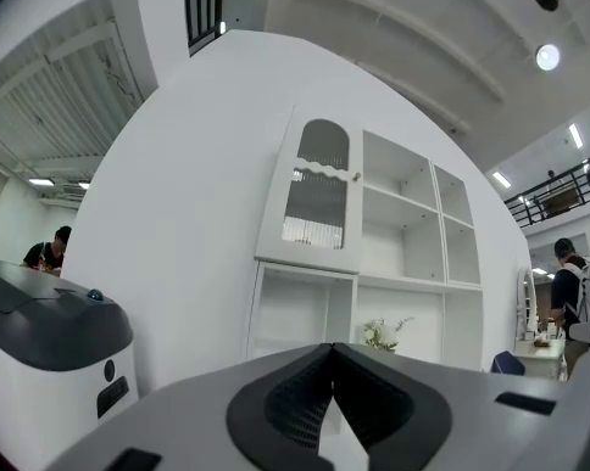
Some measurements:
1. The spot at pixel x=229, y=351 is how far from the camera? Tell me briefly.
Its depth is about 598 millimeters.
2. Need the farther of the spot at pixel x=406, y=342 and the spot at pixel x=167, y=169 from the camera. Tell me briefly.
The spot at pixel x=167, y=169 is further away.
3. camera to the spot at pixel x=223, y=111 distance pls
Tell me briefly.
About 963 millimeters.
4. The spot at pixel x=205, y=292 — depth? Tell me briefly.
658 millimeters from the camera.
